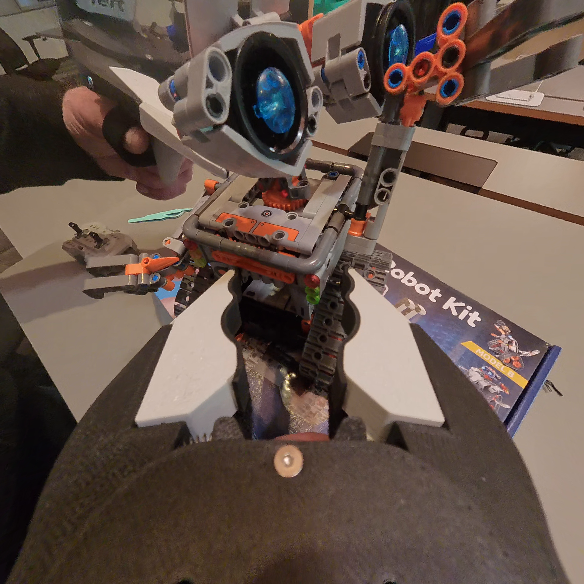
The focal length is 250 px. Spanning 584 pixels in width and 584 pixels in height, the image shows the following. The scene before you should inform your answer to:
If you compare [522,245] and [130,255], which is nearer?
[130,255]

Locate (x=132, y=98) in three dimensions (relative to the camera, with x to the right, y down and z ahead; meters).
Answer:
(-0.098, -0.119, 0.150)

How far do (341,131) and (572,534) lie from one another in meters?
0.667

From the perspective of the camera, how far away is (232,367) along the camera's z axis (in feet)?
0.240

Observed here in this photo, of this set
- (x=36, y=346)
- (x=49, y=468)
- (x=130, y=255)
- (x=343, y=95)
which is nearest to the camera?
(x=343, y=95)

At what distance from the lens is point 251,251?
12.6 cm

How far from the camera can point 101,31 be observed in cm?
17.5

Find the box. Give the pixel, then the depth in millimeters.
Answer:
(458,331), 212 millimeters

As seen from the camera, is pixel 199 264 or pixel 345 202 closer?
pixel 345 202

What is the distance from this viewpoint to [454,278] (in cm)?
31.0

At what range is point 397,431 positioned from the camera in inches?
2.39

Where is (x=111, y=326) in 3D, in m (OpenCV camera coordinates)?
(-0.232, 0.045, 0.315)

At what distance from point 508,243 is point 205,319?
415 mm

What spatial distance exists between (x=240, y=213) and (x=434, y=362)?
0.118 meters

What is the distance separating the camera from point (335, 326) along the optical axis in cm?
16.0

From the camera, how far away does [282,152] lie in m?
0.092

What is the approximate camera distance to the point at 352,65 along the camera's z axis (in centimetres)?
9.3

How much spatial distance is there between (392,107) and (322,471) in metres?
0.122
